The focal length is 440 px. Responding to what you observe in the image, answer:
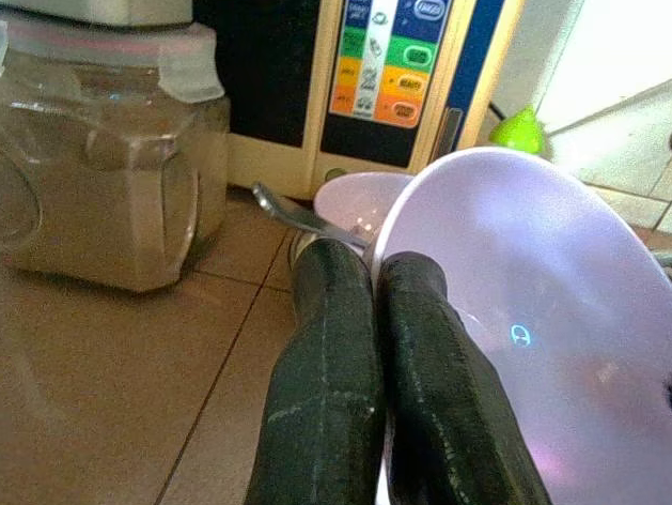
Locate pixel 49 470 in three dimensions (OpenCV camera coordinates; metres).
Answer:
(-0.116, 0.088, 0.176)

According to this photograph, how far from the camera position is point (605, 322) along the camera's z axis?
172 mm

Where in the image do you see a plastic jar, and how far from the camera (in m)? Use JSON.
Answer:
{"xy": [103, 179], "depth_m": 0.215}

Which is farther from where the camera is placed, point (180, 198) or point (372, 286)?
point (180, 198)

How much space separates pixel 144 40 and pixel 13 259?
0.149 meters

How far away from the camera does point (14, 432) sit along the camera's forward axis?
0.610 feet

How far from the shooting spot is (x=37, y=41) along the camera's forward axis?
18.3 cm

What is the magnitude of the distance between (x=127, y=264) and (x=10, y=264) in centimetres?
7.3

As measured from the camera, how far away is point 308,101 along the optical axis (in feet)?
1.049

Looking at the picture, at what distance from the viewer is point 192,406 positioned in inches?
8.30

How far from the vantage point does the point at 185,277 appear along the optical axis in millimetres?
287

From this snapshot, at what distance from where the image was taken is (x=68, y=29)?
0.595 ft

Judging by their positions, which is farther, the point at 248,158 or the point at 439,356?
the point at 248,158

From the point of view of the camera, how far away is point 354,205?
1.002ft

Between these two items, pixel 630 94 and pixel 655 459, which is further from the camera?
pixel 630 94

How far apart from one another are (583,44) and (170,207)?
431 mm

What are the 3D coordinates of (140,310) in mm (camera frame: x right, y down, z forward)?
(-116, 34, 256)

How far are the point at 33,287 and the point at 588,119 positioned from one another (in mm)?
523
